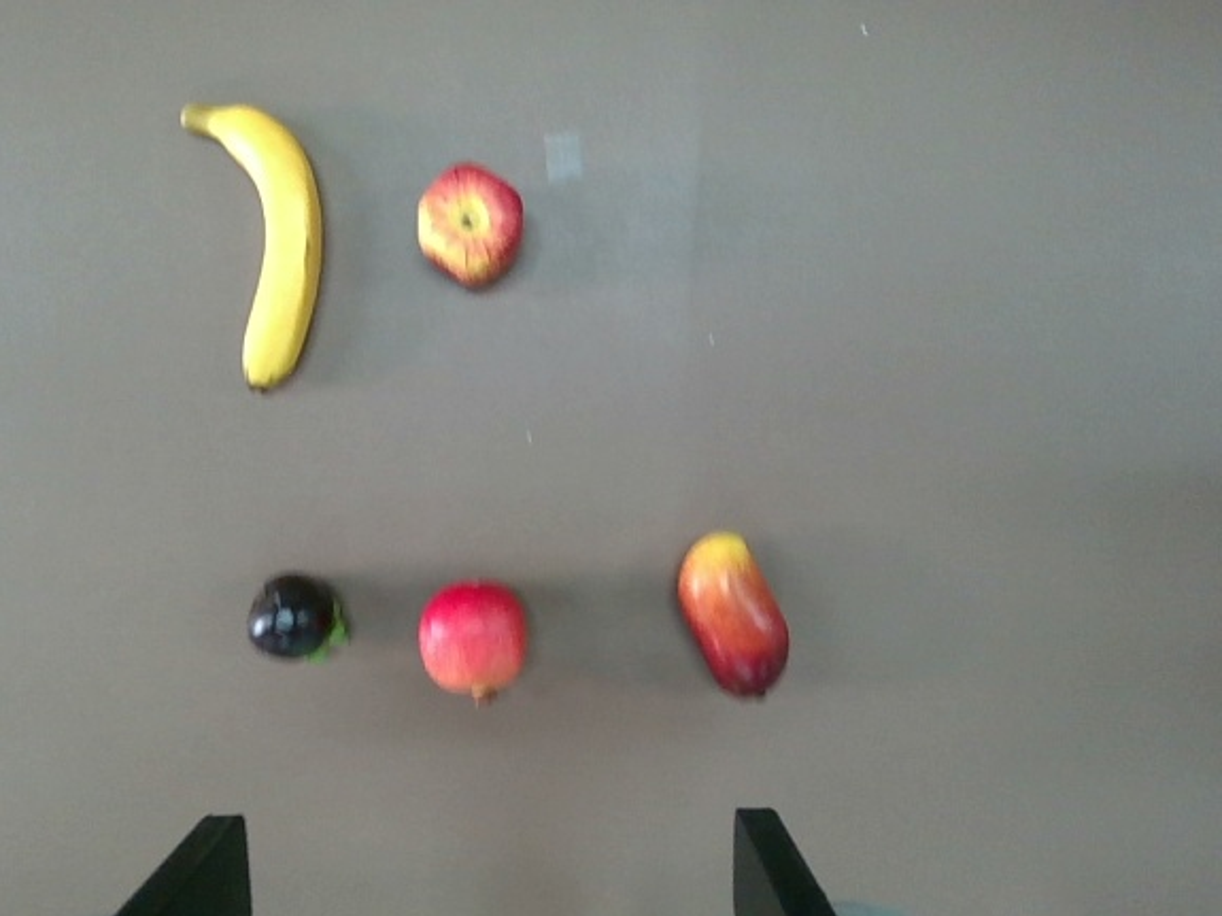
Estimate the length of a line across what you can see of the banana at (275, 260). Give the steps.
Physical size: about 16.4 cm
Opposite edges: (237, 106), (299, 355)
Size in pixels = sqrt((299 - 237)^2 + (355 - 106)^2) = 257 px
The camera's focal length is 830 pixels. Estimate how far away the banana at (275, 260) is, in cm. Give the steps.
Distance = focal length * physical size / size in pixels = 830 * 16.4 / 257 = 53.0 cm
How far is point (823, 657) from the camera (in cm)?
63.1
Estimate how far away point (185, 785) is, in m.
0.663
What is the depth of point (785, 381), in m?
0.588
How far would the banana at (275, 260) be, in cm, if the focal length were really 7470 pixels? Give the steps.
Distance = focal length * physical size / size in pixels = 7470 * 16.4 / 257 = 476.7 cm
